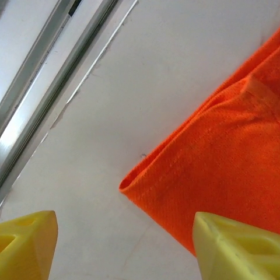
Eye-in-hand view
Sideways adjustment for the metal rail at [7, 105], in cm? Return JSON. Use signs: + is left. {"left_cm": 6.6}
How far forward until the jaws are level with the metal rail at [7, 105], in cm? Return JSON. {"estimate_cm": 5.2}
